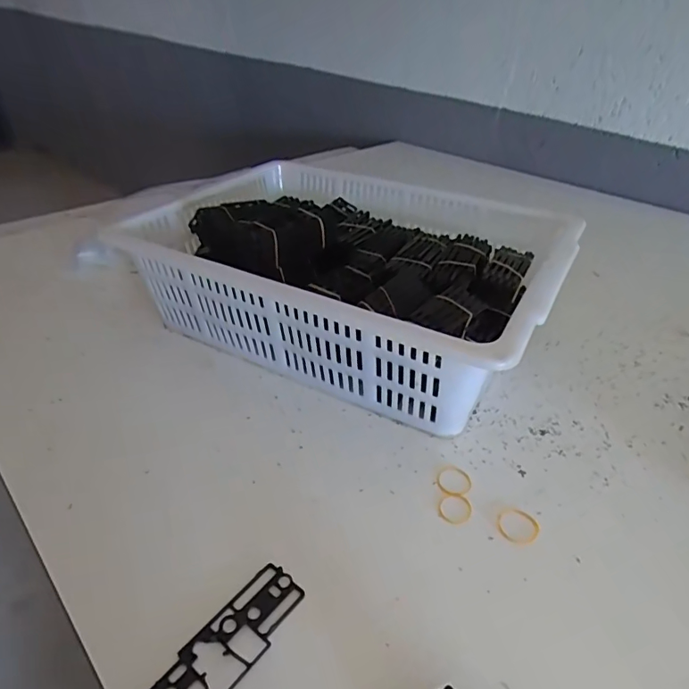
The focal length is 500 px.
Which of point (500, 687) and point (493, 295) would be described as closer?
point (500, 687)

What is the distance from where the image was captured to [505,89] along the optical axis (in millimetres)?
1283

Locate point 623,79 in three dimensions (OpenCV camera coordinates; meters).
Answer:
(0.607, -0.576, 1.086)

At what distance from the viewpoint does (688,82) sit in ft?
3.307

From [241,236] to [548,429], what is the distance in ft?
1.325

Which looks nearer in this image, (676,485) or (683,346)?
(676,485)

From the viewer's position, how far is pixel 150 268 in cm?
56.6

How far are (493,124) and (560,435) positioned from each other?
3.525 feet

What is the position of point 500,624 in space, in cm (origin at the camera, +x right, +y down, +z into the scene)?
(11.1, 19.9, 35.5)

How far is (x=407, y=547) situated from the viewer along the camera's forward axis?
408 millimetres

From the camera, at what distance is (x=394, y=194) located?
0.774 m

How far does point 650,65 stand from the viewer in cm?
104.3

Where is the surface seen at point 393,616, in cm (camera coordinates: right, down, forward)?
(3.5, 19.6, 36.1)

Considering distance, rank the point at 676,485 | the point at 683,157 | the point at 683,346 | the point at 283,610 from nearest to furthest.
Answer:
1. the point at 283,610
2. the point at 676,485
3. the point at 683,346
4. the point at 683,157

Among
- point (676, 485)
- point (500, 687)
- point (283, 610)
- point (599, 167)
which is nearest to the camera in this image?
point (500, 687)

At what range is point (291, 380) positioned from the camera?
0.570 meters

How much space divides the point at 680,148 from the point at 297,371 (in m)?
0.999

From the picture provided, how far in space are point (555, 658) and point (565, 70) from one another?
48.54 inches

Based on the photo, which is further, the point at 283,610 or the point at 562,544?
the point at 562,544

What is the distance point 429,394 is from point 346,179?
1.500 feet

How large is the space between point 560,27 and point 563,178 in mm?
333

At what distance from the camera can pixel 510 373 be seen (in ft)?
1.912

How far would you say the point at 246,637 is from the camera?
13.49 inches
